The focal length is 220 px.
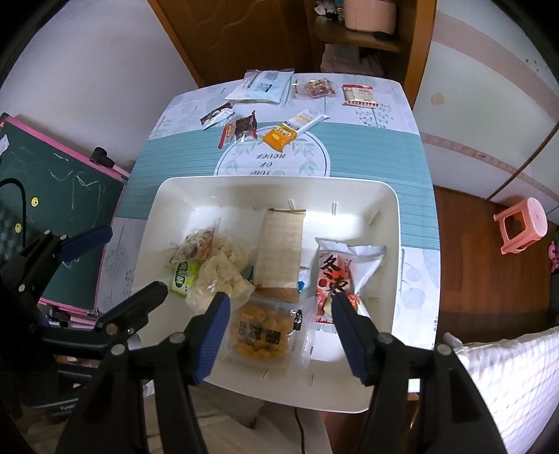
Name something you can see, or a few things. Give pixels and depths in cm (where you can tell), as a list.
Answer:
- pink stool [520, 223]
- beige wrapped bar [281, 250]: 27.2 cm
- red-and-white packet [335, 275]: 24.0 cm
- yellow snack pack [260, 337]: 23.2 cm
- chalkboard [52, 195]
- white tray [167, 195]: 28.5 cm

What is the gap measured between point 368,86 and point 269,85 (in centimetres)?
23.2

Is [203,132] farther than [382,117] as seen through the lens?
Yes

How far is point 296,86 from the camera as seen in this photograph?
0.408 metres

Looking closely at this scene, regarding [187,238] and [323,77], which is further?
[323,77]

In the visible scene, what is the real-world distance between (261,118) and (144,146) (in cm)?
33.8

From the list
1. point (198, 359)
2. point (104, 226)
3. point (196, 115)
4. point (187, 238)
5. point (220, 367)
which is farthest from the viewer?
point (196, 115)

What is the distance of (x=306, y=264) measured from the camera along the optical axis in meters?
0.287

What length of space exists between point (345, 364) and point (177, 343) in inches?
9.55

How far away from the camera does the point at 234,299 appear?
232 millimetres

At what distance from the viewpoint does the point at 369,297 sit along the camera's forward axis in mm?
251

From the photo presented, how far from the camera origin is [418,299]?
0.244 meters

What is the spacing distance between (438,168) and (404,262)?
2.915 feet

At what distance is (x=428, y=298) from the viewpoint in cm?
24.0

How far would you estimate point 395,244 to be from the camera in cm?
19.5

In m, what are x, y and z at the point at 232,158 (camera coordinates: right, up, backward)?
(-0.089, 0.152, -0.370)

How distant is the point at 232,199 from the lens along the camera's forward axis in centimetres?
30.6

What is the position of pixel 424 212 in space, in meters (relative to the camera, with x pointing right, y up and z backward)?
(0.224, 0.044, -0.275)
